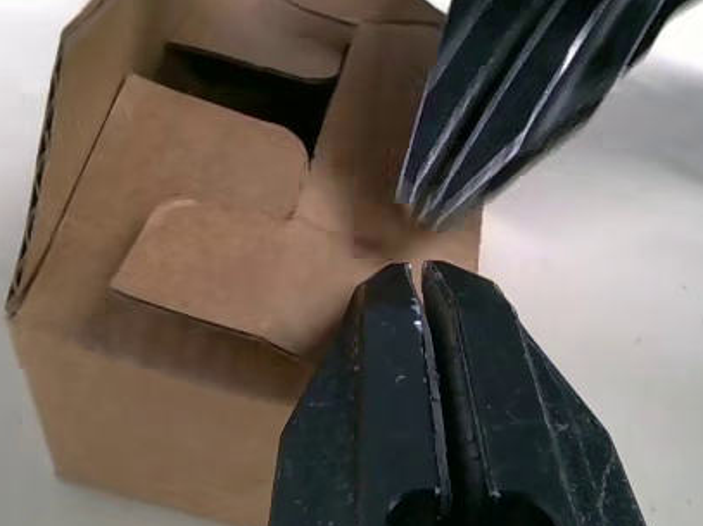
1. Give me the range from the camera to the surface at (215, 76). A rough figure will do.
13 cm
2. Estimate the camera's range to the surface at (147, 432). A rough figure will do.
10 cm
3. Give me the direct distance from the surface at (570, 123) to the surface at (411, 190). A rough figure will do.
3 cm
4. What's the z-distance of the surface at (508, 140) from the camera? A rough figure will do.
10 cm
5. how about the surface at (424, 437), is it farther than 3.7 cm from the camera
yes
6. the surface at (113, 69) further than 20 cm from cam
no
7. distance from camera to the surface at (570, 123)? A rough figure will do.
11 cm
